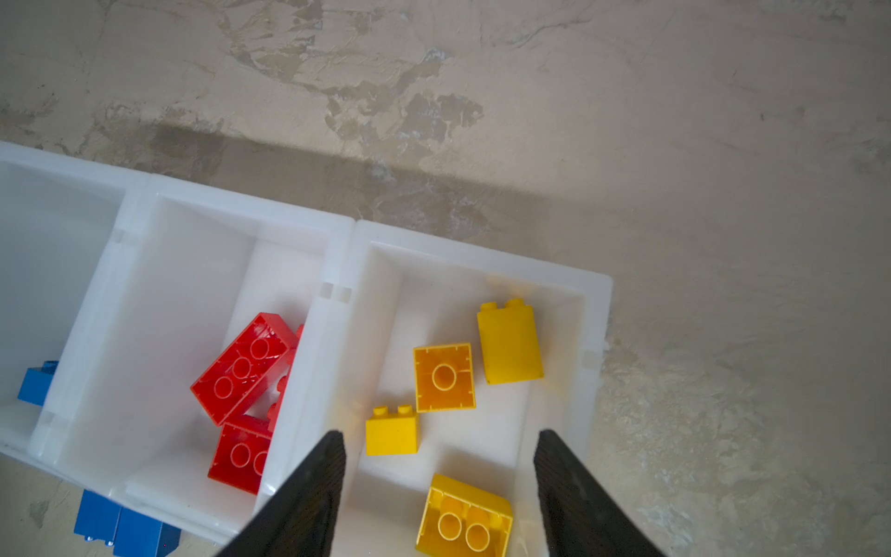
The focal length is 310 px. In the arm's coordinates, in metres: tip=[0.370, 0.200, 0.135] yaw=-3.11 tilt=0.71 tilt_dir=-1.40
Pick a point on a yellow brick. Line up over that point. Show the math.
Yellow brick: pixel (508, 339)
Spot straight below the gripper: (454, 408)
Error right in the picture ≈ 0.031 m
Error up in the picture ≈ 0.034 m
Picture right, in the arm's axes = (cos(yaw), sin(yaw)) = (cos(-3.11), sin(-3.11)) = (-1.000, -0.032)
Picture up, in the arm's axes = (-sin(yaw), cos(yaw)) = (0.032, -1.000)
Move = error right × picture right + error up × picture up = 0.031 × (-1.000, -0.032) + 0.034 × (0.032, -1.000) = (-0.030, -0.035) m
Target = tip + move = (0.370, 0.200) + (-0.030, -0.035) = (0.340, 0.165) m
Length of the move = √((-0.030)² + (-0.035)²) = 0.046 m
Lined up to begin with (within 0.02 m)? 0.046 ≥ 0.02, so no
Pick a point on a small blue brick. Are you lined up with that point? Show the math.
Small blue brick: pixel (97, 521)
Spot straight below the gripper: (454, 408)
Error right in the picture ≈ -0.242 m
Error up in the picture ≈ -0.073 m
Picture right, in the arm's axes = (cos(yaw), sin(yaw)) = (cos(-3.11), sin(-3.11)) = (-1.000, -0.032)
Picture up, in the arm's axes = (-sin(yaw), cos(yaw)) = (0.032, -1.000)
Move = error right × picture right + error up × picture up = -0.242 × (-1.000, -0.032) + (-0.073) × (0.032, -1.000) = (0.240, 0.081) m
Target = tip + move = (0.370, 0.200) + (0.240, 0.081) = (0.610, 0.281) m
Length of the move = √(0.240² + 0.081²) = 0.253 m
Lined up (within 0.02 m)? 0.253 ≥ 0.02, so no
